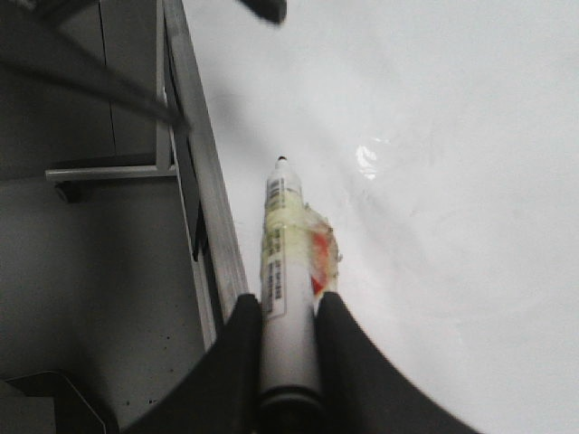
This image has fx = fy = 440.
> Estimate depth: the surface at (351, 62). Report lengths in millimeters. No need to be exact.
290
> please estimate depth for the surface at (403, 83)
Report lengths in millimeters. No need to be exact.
266
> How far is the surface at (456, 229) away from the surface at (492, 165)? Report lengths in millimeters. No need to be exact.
38
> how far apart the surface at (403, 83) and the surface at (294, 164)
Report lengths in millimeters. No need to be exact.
82
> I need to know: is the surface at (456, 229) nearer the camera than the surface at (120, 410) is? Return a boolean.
True
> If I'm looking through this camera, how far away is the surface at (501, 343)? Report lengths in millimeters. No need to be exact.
202
